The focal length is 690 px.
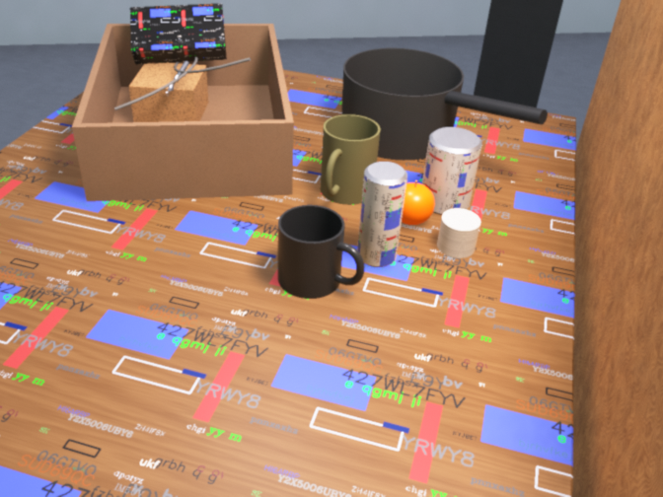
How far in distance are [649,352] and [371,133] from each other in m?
0.561

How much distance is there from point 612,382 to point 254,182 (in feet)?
1.857

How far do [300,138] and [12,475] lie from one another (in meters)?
0.719

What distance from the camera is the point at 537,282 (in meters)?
0.902

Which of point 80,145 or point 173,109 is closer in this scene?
point 80,145

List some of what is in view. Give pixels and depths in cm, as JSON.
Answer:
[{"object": "mug", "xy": [314, 259], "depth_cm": 81.6}, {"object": "can", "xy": [381, 213], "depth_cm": 85.3}, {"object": "pot", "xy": [414, 112], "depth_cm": 108.6}]

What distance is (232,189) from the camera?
3.343 feet

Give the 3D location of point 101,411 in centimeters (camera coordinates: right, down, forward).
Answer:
(-23.4, 16.6, 69.9)

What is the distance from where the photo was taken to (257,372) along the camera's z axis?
75.3cm

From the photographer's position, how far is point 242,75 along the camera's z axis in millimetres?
1322

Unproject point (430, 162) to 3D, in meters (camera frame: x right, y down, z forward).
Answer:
(0.141, -0.123, 0.981)

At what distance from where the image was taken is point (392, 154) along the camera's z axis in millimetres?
1133

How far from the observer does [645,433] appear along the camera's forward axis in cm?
53.1

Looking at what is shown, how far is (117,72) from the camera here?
1272 millimetres

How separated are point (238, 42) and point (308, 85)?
16.1 centimetres

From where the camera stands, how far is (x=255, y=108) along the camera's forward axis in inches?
49.45

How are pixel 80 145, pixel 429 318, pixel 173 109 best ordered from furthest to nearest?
pixel 173 109 → pixel 80 145 → pixel 429 318

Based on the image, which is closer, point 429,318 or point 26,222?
point 429,318
